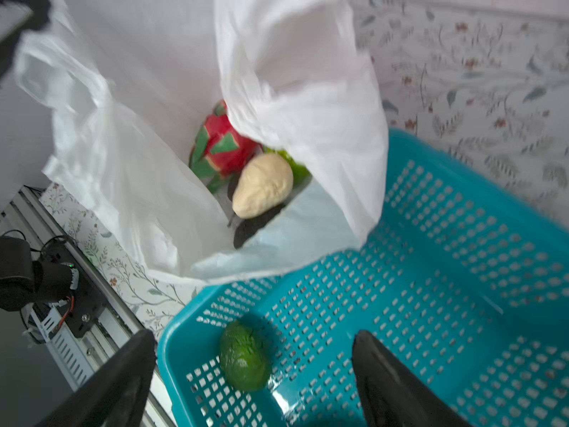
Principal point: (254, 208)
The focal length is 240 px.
**Question:** To reach the beige pear, what x, y, z offset in centimetres should be added to the fingertip position? Axes are the camera's: x right, y down, z forward.
**Answer:** (1.4, -7.8, 19.6)

